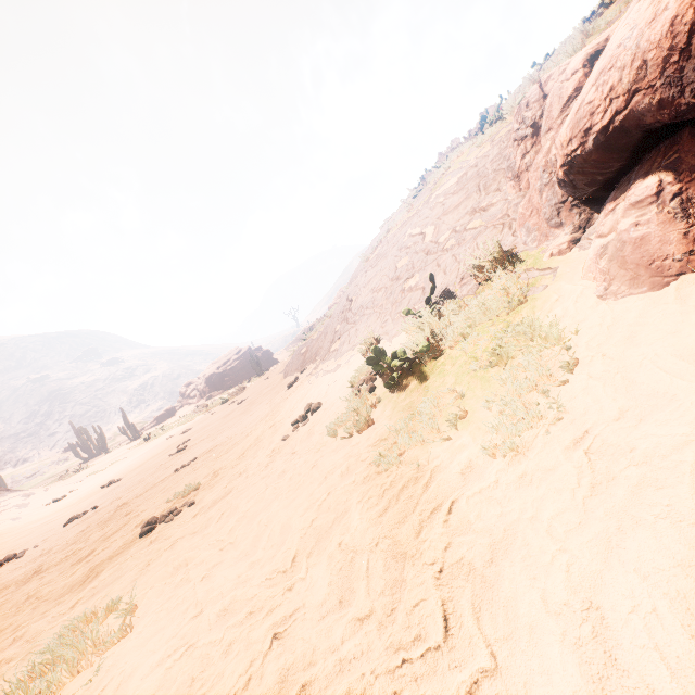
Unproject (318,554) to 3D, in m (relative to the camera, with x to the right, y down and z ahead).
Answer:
(-0.21, 1.49, 2.51)

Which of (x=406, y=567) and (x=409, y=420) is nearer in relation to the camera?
(x=406, y=567)

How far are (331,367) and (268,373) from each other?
13.6 m

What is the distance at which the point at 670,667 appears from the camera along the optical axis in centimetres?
102

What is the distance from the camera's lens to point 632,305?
246cm

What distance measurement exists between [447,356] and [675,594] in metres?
2.86

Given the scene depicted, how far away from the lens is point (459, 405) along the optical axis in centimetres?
274

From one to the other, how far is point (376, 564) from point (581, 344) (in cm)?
207

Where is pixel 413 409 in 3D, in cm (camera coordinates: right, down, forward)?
(66, 63, 351)

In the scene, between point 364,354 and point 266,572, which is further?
point 364,354

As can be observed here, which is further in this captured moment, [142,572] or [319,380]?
[319,380]

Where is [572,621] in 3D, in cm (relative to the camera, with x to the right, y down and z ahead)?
(81, 99, 125)

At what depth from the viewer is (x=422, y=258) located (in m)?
6.91

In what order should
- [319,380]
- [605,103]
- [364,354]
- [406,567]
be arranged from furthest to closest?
[319,380] > [364,354] > [605,103] > [406,567]

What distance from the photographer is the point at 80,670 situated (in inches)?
102

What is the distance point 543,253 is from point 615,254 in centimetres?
129

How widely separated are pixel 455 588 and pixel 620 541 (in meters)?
0.74

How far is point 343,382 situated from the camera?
20.1 ft

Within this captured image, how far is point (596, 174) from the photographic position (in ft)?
10.1

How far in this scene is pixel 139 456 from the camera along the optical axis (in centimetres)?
1672

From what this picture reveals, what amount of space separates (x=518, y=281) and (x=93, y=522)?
30.3ft

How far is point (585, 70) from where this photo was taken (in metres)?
3.81

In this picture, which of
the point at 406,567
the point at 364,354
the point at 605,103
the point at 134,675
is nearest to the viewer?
the point at 406,567
